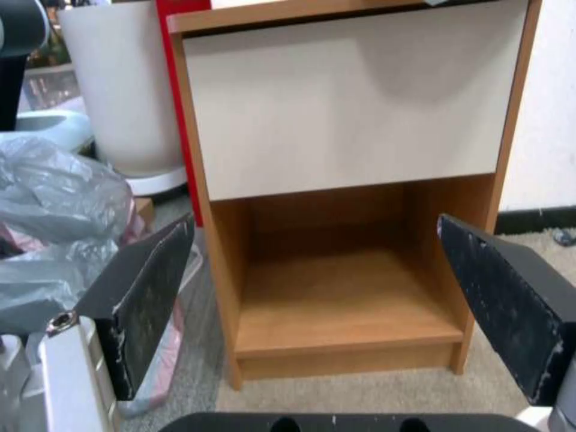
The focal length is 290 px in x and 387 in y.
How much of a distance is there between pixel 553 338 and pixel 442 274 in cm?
51.0

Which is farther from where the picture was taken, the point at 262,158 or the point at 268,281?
the point at 268,281

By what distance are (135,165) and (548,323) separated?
1.100 m

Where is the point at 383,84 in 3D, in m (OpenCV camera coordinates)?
(0.104, -0.107, 0.321)

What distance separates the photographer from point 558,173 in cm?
71.8

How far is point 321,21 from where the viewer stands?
0.976 ft

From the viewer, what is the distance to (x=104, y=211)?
2.190 feet

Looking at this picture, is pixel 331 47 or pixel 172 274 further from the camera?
pixel 331 47

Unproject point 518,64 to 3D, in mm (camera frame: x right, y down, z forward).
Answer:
(246, -121, 313)

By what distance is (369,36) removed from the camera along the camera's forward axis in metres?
0.302

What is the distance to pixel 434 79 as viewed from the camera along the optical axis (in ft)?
1.046

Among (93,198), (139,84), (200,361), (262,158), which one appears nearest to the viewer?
(262,158)

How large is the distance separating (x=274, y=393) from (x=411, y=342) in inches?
9.27

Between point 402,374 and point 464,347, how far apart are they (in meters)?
0.104

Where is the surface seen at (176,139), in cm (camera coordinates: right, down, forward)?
(-37.8, -19.4, 100.1)

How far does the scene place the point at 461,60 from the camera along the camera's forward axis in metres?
0.311

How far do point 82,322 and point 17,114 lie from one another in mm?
1507

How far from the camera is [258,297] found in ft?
1.879

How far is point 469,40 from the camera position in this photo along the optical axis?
0.993 ft

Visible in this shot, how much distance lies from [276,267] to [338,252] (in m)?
0.138

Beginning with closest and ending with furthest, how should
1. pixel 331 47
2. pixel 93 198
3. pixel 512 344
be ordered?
pixel 512 344
pixel 331 47
pixel 93 198

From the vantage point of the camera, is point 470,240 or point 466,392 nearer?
point 470,240

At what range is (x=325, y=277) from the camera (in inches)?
23.56
